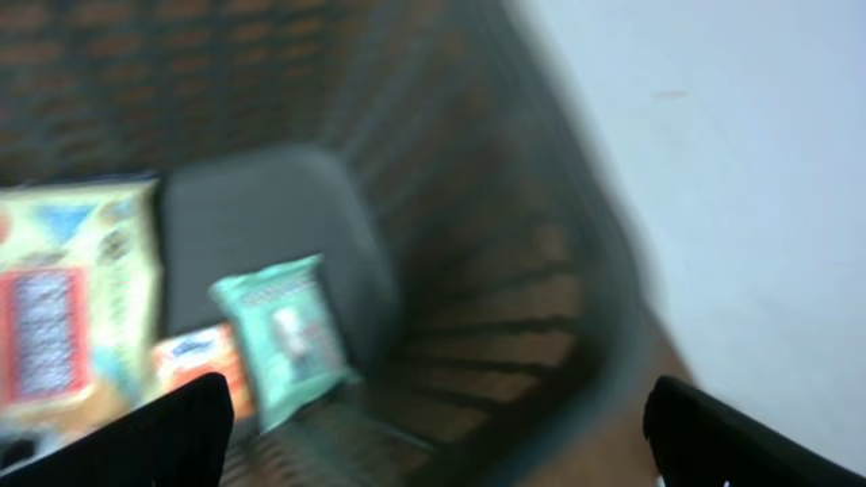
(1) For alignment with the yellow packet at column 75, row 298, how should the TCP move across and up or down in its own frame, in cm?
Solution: 24.7 centimeters to the left, then 9.2 centimeters down
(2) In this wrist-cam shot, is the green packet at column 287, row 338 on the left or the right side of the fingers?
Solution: left
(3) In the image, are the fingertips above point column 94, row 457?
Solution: yes
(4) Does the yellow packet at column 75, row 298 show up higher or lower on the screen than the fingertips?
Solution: higher
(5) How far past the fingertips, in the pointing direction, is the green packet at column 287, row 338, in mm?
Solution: approximately 221 millimeters
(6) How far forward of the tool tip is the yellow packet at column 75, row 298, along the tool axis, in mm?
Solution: approximately 180 millimeters
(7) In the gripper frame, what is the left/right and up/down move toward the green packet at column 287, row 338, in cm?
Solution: 12.3 centimeters to the left, then 15.8 centimeters down
